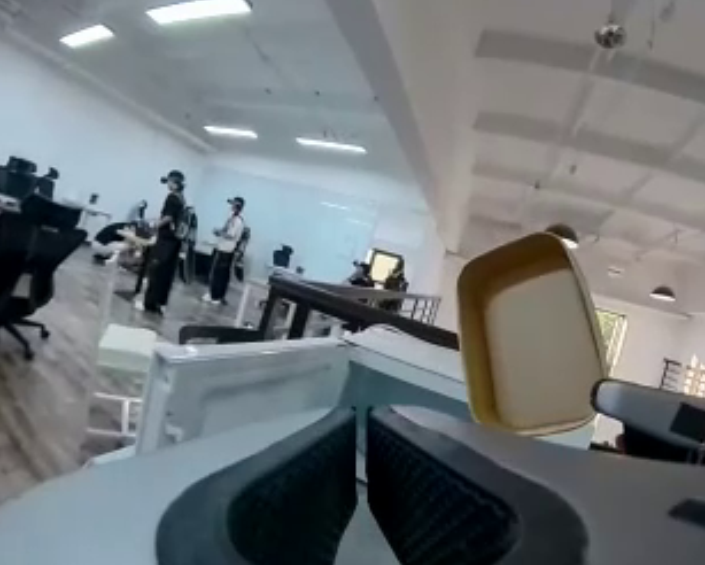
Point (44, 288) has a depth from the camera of 174cm.
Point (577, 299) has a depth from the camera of 25cm.
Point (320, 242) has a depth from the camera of 553cm.
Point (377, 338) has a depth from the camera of 73cm.
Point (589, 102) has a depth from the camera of 322cm.
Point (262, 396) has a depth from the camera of 45cm.
